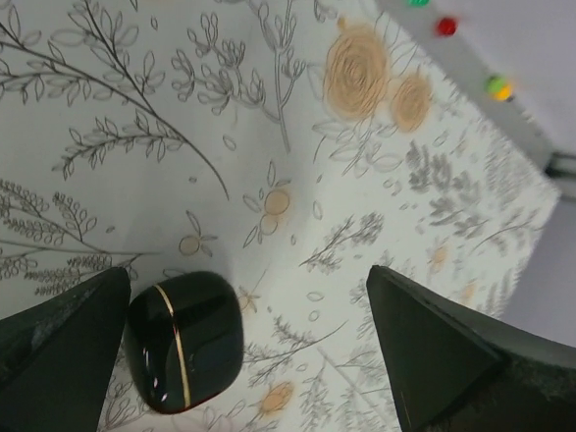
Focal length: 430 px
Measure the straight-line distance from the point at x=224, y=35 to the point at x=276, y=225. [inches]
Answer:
About 3.1 inches.
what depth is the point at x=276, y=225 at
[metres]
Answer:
Around 0.185 metres.
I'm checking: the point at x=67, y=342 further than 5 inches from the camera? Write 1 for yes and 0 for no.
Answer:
0
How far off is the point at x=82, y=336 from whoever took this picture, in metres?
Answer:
Looks like 0.104 metres.
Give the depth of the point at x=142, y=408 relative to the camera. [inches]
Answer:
Approximately 6.6 inches.
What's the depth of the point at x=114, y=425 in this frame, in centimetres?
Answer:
I'd say 16.1 centimetres.
